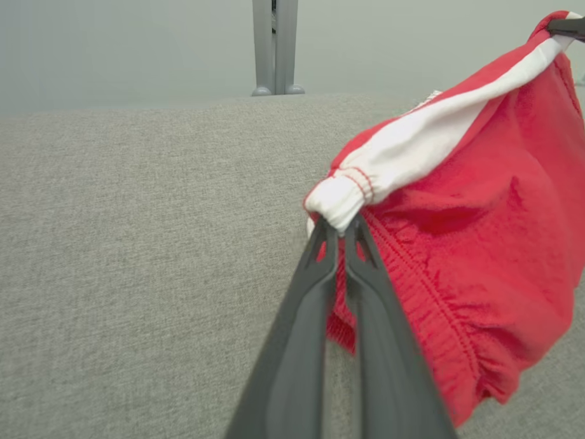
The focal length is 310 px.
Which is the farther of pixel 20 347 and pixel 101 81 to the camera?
pixel 101 81

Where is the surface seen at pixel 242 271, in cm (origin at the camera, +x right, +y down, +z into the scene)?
(-2.6, 2.8, 16.9)

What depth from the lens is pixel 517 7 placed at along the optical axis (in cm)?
62.0

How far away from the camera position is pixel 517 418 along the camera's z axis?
12.6cm

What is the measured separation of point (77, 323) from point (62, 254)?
0.045m

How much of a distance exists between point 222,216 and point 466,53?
768 millimetres

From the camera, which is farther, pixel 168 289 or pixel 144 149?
pixel 144 149

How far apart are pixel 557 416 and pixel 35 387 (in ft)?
0.733

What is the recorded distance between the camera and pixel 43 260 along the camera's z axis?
172 mm

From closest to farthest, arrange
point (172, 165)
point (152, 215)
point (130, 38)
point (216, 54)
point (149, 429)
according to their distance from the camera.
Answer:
1. point (149, 429)
2. point (152, 215)
3. point (172, 165)
4. point (130, 38)
5. point (216, 54)

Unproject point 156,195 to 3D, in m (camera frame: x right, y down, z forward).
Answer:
(-0.085, -0.015, 0.206)

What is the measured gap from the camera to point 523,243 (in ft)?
0.460

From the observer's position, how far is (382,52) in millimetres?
622

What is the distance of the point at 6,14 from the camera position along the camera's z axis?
1.451 feet

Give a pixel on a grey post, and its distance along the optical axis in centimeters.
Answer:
[275, 40], 56.2 centimeters

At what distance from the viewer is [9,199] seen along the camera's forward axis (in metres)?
0.202

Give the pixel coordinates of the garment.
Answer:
(483,241)

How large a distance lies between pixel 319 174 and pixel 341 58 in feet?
1.617

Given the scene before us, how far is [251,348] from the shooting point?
14.4cm
